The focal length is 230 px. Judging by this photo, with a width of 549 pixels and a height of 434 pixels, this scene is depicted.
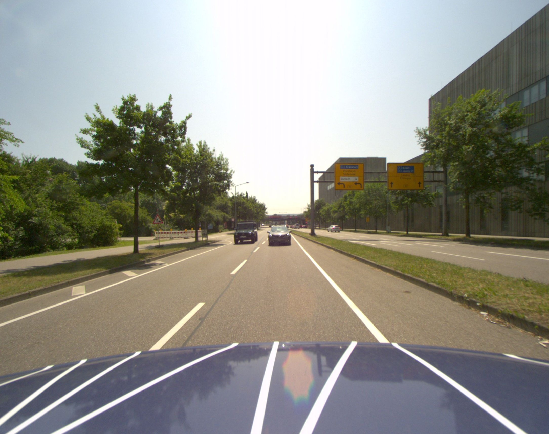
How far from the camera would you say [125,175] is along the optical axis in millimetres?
10633

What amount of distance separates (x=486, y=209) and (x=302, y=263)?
24469 millimetres

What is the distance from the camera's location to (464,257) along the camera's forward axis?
10.7 metres

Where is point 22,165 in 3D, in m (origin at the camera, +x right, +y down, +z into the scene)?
(-19.31, -3.89, 18.04)

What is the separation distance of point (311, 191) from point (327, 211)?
161 ft

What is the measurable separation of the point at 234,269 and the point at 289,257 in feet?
11.3

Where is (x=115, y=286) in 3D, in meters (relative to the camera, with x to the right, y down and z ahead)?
(-4.66, 2.06, 6.73)

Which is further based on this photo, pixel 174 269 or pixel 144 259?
pixel 144 259

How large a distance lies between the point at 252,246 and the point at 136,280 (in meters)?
10.4

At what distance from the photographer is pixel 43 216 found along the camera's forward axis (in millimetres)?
16074

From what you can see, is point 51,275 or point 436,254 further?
point 436,254

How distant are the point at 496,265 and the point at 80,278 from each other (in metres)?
14.6

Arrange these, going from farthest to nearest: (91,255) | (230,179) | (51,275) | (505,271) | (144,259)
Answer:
1. (230,179)
2. (91,255)
3. (144,259)
4. (51,275)
5. (505,271)

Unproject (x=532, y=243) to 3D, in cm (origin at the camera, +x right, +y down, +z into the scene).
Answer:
(1950, 202, 1717)

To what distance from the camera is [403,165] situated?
25.0 m

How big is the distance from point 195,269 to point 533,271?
11789 millimetres

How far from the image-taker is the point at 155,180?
39.8 feet

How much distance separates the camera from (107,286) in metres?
6.74

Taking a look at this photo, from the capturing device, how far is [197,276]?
789 cm

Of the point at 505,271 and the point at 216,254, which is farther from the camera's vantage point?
the point at 216,254

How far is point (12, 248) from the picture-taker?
552 inches

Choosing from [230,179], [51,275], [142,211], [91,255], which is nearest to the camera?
[51,275]

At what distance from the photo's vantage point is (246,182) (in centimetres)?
4644
